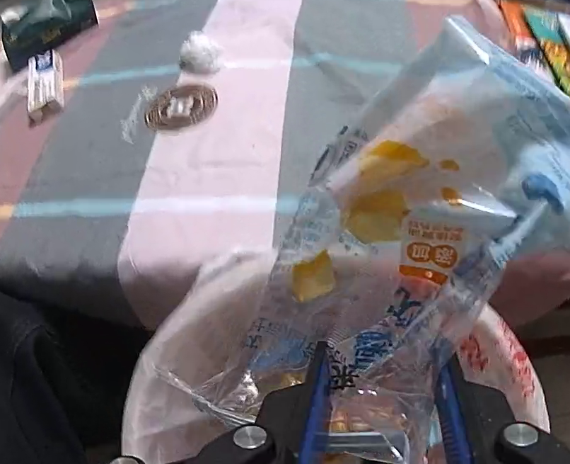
camera-to-white-lined bin at pixel (508,372) distance: 261 millimeters
